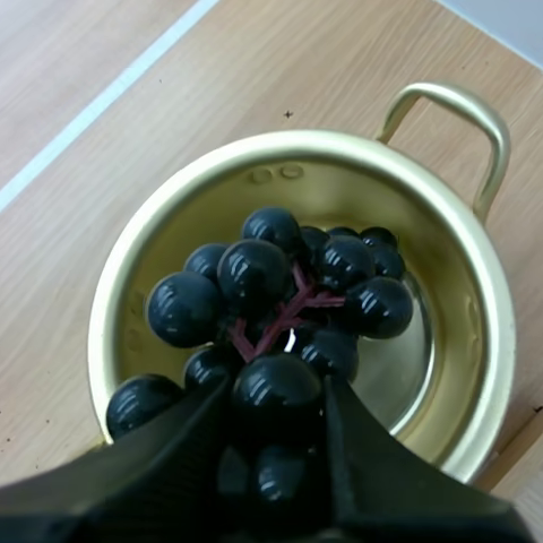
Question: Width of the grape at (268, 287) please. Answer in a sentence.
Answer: The grape at (268, 287) measures 21 millimeters across.

